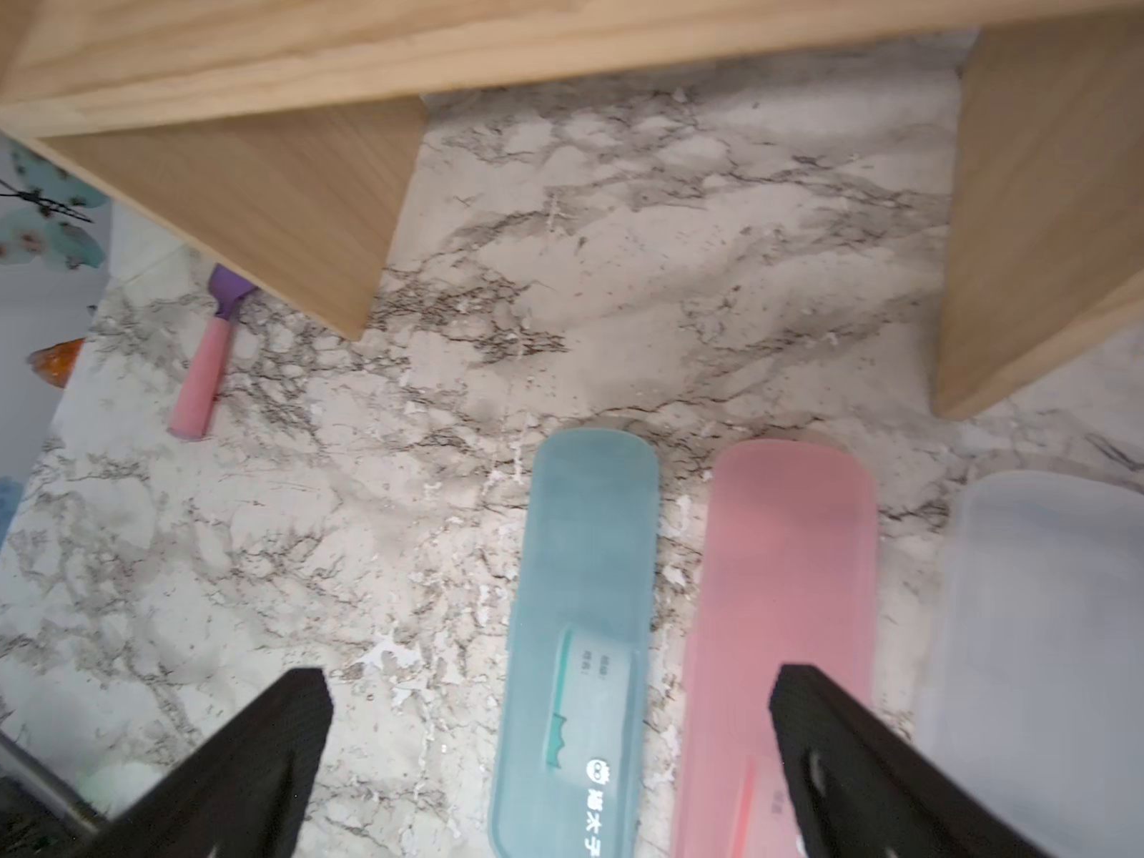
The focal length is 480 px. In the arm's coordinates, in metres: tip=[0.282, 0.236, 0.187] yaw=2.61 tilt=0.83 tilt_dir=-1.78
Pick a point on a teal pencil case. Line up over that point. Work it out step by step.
Teal pencil case: pixel (568, 770)
Going straight down, the gripper lands at: (646, 633)
Error right in the image ≈ -0.043 m
Error up in the image ≈ -0.063 m
Image right, in the arm's axes = (cos(yaw), sin(yaw)) = (cos(2.61), sin(2.61)) = (-0.862, 0.507)
Image up, in the arm's axes = (-sin(yaw), cos(yaw)) = (-0.507, -0.862)
Move = error right × image right + error up × image up = -0.043 × (-0.862, 0.507) + (-0.063) × (-0.507, -0.862) = (0.069, 0.033) m
Goal = tip + move = (0.282, 0.236) + (0.069, 0.033) = (0.351, 0.269) m
Distance to move = √(0.069² + 0.033²) = 0.076 m
Already lined up (within 0.02 m)? 0.076 ≥ 0.02, so no
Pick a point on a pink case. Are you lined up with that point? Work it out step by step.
Pink case: pixel (787, 591)
Going straight down, the gripper lands at: (646, 633)
Error right in the image ≈ 0.069 m
Error up in the image ≈ 0.020 m
Image right, in the arm's axes = (cos(yaw), sin(yaw)) = (cos(2.61), sin(2.61)) = (-0.862, 0.507)
Image up, in the arm's axes = (-sin(yaw), cos(yaw)) = (-0.507, -0.862)
Move = error right × image right + error up × image up = 0.069 × (-0.862, 0.507) + 0.020 × (-0.507, -0.862) = (-0.070, 0.018) m
Goal = tip + move = (0.282, 0.236) + (-0.070, 0.018) = (0.212, 0.254) m
Distance to move = √((-0.070)² + 0.018²) = 0.072 m
Lined up (within 0.02 m)? 0.072 ≥ 0.02, so no
